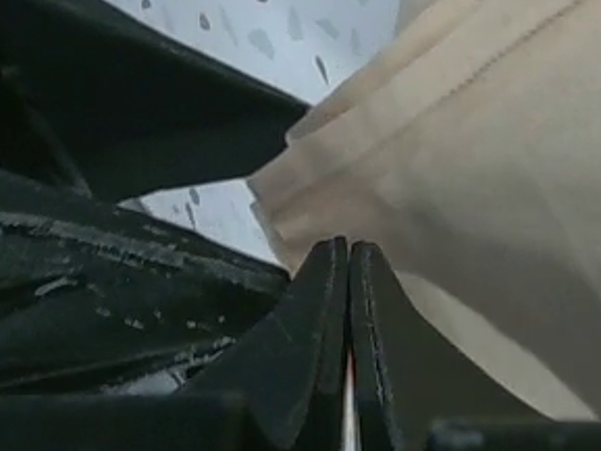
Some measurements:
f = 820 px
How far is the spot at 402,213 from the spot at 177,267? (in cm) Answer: 4.2 centimetres
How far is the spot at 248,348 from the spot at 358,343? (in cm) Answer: 1.3 centimetres
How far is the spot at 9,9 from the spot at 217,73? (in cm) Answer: 4.3 centimetres
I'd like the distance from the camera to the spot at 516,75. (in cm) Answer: Somewhere near 12.0 centimetres.
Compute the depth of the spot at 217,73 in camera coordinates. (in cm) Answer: It's about 16.9 centimetres away.
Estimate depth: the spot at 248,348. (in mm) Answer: Approximately 95 millimetres.
